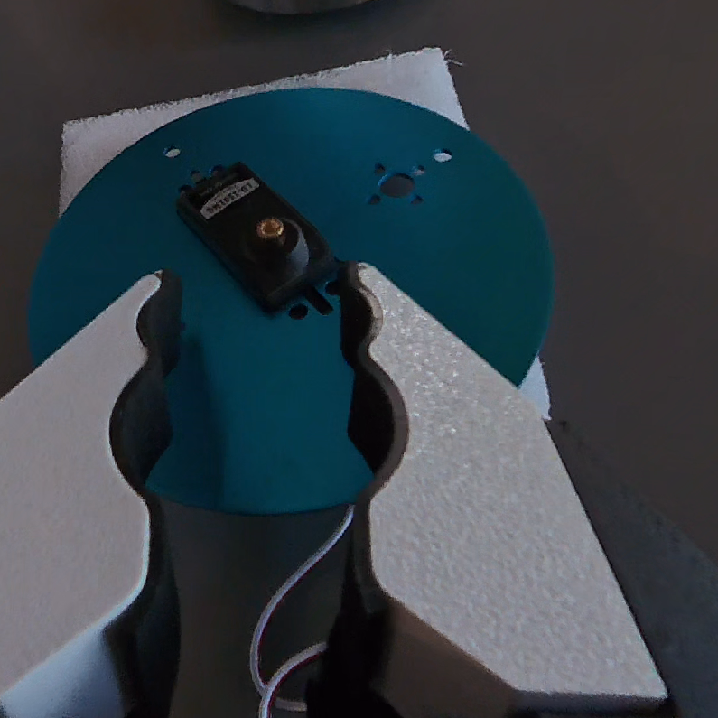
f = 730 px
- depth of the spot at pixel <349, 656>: 15.2 centimetres
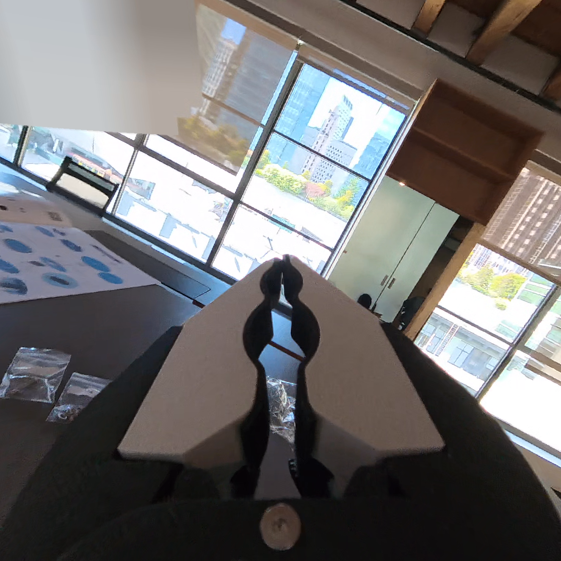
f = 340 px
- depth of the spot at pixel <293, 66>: 336.4 centimetres
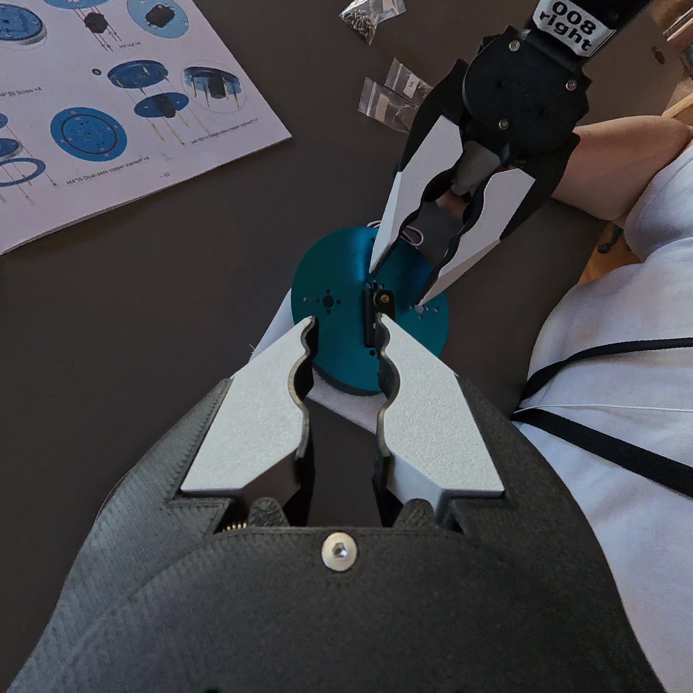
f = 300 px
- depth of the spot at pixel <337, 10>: 28.8 centimetres
